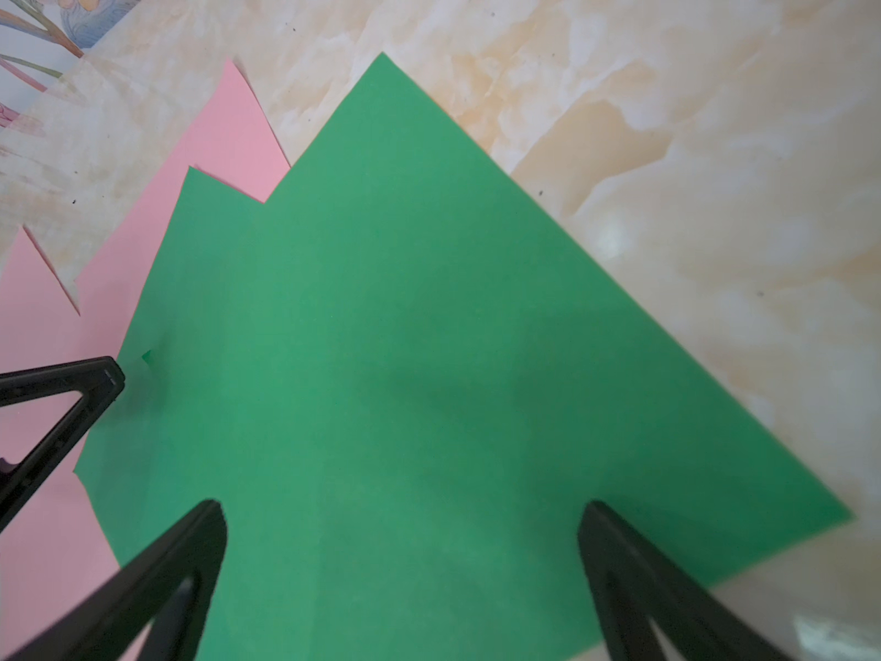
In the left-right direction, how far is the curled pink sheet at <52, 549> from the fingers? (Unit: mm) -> left by 217
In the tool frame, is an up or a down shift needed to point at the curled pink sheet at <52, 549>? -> down
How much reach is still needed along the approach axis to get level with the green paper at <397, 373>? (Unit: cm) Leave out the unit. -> 4.4
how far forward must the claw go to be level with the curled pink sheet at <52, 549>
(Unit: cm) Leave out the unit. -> 7.9
